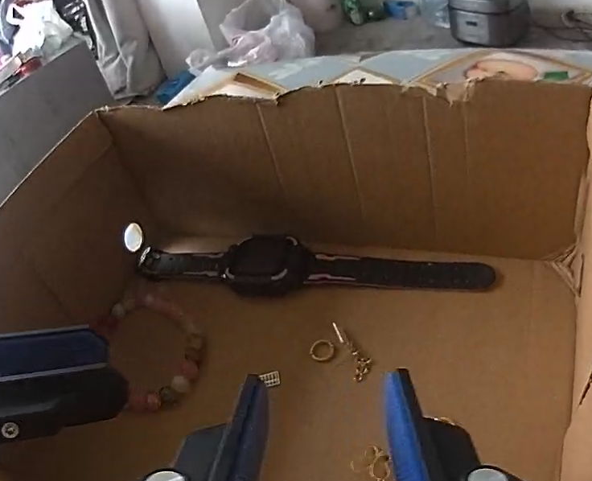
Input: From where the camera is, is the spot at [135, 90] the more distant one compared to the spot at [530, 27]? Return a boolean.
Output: True
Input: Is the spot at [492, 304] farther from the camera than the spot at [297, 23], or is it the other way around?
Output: spot at [297, 23]
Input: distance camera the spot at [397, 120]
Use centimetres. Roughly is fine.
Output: 23
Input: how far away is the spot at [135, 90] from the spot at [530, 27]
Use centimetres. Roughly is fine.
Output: 147
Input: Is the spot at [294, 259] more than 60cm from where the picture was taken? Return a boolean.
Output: False
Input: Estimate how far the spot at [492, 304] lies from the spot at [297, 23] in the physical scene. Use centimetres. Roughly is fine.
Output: 151
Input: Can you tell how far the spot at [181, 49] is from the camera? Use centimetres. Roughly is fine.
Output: 172
